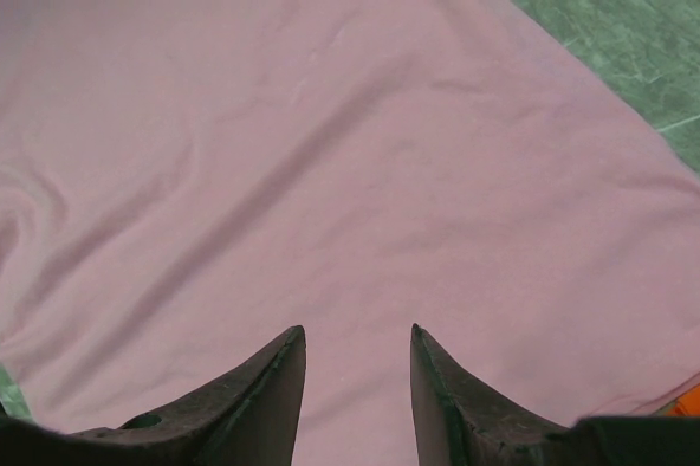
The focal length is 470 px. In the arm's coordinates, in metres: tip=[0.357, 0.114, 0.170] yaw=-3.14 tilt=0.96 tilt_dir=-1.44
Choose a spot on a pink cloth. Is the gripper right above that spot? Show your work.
Pink cloth: at (216, 174)
Where the gripper would land: (410, 326)
Gap right in the image ≈ -0.139 m
Gap up in the image ≈ 0.108 m
Image right, in the arm's axes = (cos(yaw), sin(yaw)) = (cos(-3.14), sin(-3.14)) = (-1.000, -0.002)
Image up, in the arm's axes = (-sin(yaw), cos(yaw)) = (0.002, -1.000)
Move = gap right * image right + gap up * image up = -0.139 * (-1.000, -0.002) + 0.108 * (0.002, -1.000) = (0.139, -0.108) m
Goal = tip + move = (0.357, 0.114) + (0.139, -0.108) = (0.496, 0.006) m
Distance to move = sqrt(0.139^2 + (-0.108)^2) = 0.176 m
Lined up (within 0.02 m)? 0.176 >= 0.02, so no
